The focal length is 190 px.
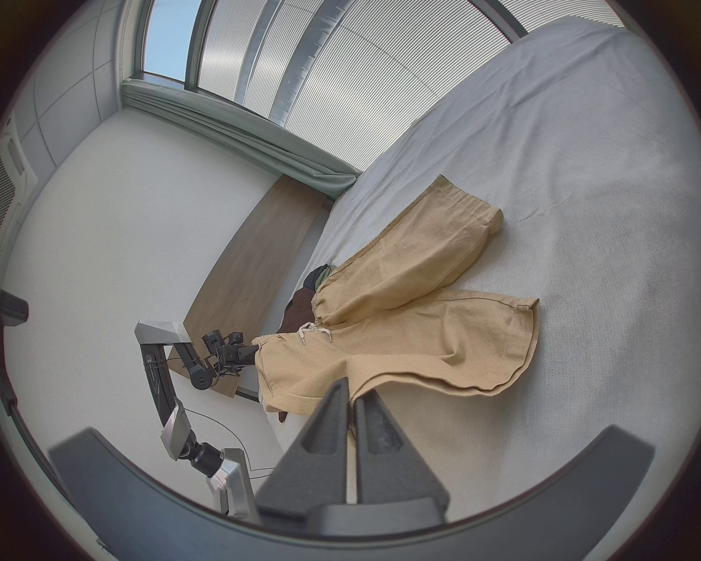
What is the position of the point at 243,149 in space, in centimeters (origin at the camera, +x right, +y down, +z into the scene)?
(-74.6, -92.9, 106.3)

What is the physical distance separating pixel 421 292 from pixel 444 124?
2.006 ft

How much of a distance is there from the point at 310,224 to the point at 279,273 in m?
0.430

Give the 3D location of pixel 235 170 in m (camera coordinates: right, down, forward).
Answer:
(-0.831, -0.809, 1.134)

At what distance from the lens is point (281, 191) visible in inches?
49.36

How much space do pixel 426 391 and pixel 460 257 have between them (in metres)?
0.163

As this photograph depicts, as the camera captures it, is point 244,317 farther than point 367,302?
Yes

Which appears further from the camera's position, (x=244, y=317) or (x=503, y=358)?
(x=244, y=317)

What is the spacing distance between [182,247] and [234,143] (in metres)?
0.813

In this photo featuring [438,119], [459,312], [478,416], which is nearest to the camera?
[478,416]

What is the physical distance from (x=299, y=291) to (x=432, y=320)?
1.817ft

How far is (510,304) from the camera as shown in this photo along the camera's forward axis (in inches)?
5.94

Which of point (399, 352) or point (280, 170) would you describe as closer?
point (399, 352)

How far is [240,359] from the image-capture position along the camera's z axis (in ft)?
1.399

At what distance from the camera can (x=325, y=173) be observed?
3.987ft

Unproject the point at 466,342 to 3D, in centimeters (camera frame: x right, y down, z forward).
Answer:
(12.3, 6.5, 17.4)

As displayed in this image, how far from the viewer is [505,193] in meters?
0.198

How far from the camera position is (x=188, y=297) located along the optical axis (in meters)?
0.820

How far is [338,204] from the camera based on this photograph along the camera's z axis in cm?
124.0

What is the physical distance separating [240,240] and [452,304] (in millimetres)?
1160

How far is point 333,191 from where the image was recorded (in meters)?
1.281

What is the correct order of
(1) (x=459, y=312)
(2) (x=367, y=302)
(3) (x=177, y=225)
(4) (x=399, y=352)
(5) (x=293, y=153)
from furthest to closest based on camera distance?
1. (5) (x=293, y=153)
2. (3) (x=177, y=225)
3. (2) (x=367, y=302)
4. (4) (x=399, y=352)
5. (1) (x=459, y=312)

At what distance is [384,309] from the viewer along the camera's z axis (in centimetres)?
31.6
